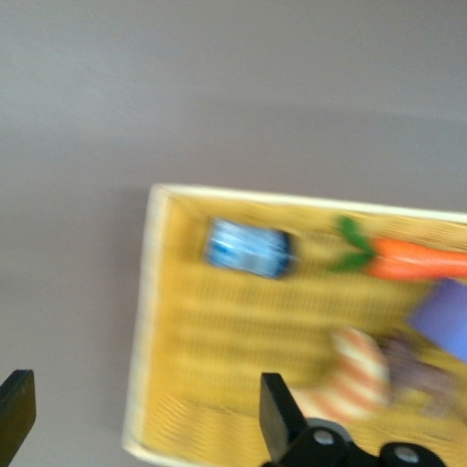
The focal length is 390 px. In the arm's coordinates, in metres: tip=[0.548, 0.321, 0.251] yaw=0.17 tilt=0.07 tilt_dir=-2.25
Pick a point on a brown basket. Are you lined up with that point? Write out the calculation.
Brown basket: at (216, 326)
Going straight down, the gripper lands at: (175, 266)
Gap right in the image: about 0.042 m
Gap up in the image: about -0.076 m
Image right, in the arm's axes = (cos(yaw), sin(yaw)) = (cos(0.17), sin(0.17)) = (0.986, 0.169)
Image up, in the arm's axes = (-sin(yaw), cos(yaw)) = (-0.169, 0.986)
Move = gap right * image right + gap up * image up = 0.042 * (0.986, 0.169) + (-0.076) * (-0.169, 0.986) = (0.054, -0.068) m
New position = tip + move = (0.548, 0.321) + (0.054, -0.068) = (0.602, 0.253) m
Distance to move = sqrt(0.054^2 + (-0.068)^2) = 0.087 m
Lined up (within 0.02 m)? 0.087 >= 0.02, so no
